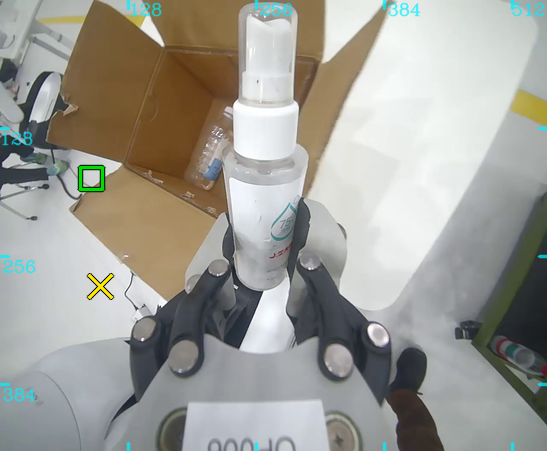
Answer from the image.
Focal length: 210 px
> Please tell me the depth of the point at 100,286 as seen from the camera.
About 1620 mm
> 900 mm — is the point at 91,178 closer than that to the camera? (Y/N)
N
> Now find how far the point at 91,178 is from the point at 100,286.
About 931 mm
